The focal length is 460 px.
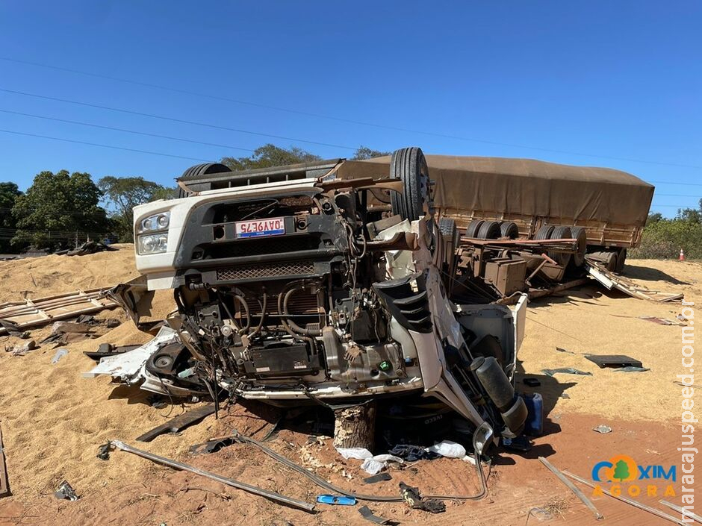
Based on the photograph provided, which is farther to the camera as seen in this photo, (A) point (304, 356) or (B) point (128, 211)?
(B) point (128, 211)

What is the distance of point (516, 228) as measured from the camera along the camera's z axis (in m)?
12.4

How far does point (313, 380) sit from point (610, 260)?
41.4 feet

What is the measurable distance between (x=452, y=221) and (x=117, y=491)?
606cm

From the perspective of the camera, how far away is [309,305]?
11.0 ft

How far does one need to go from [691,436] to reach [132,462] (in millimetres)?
4652

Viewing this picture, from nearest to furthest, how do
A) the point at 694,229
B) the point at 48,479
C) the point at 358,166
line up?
the point at 48,479, the point at 358,166, the point at 694,229

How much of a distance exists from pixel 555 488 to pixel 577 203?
12.1m

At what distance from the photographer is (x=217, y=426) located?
414 centimetres

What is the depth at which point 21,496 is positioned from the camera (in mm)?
3090

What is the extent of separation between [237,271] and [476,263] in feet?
24.9

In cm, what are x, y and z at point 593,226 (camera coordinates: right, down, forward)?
(726, -110, 1386)

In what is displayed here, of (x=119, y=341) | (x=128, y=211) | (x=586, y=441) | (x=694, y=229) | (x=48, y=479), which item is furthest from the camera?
(x=128, y=211)

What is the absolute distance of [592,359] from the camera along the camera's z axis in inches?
253

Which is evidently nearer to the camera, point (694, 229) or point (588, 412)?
point (588, 412)

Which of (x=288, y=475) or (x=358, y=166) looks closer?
(x=288, y=475)

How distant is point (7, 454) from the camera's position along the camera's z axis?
3.65 meters

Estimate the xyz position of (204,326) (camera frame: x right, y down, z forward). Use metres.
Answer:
(-1.10, 0.47, 3.46)

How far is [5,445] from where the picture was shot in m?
3.78

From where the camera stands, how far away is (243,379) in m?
3.58

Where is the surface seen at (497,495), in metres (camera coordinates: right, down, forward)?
(0.98, 1.57, 3.12)

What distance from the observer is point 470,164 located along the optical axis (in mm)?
13523

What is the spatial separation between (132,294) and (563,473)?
4284mm
